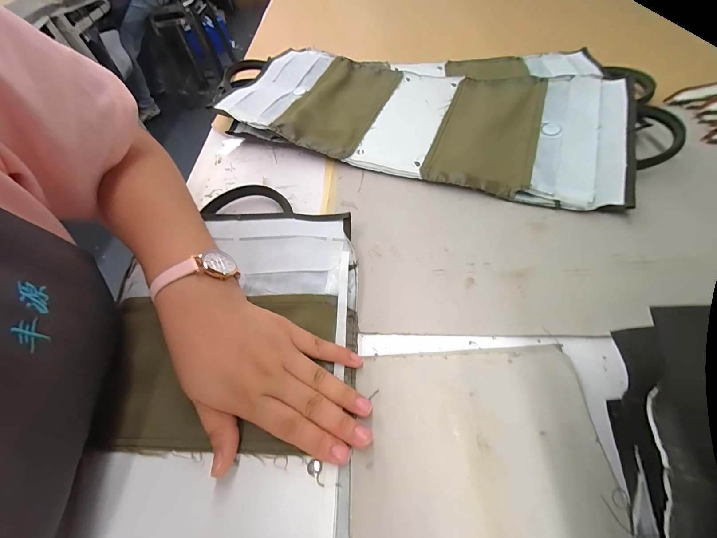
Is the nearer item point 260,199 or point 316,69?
point 260,199

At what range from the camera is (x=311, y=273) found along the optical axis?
0.29m

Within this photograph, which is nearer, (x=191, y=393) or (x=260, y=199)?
(x=191, y=393)

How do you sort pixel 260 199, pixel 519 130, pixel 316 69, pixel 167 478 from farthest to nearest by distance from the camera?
pixel 316 69 > pixel 519 130 > pixel 260 199 > pixel 167 478

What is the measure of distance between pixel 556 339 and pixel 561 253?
8.8 cm

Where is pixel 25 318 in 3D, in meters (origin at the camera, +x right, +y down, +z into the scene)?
(-0.176, 0.026, 0.163)

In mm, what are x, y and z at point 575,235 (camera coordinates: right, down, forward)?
(213, -33, 302)

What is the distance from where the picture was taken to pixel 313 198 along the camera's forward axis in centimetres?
36.4

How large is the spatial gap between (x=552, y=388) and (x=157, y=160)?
38.5 cm

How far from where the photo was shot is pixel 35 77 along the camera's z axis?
193 mm

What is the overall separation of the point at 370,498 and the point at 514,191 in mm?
316

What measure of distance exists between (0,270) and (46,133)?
99 millimetres

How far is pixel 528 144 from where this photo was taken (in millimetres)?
380

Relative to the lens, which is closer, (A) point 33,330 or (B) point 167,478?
(A) point 33,330

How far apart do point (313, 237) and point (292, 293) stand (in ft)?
0.21

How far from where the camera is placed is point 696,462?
113mm

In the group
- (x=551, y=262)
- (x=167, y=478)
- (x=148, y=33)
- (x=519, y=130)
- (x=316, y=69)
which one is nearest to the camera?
(x=167, y=478)

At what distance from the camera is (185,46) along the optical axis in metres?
2.17

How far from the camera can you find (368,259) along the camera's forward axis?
12.17 inches

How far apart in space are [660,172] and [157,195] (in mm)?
514

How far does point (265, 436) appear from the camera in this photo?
0.22m

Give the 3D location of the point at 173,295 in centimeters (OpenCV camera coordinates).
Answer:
(-13.3, 1.9, 22.2)

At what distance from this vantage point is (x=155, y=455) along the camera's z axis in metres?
0.21
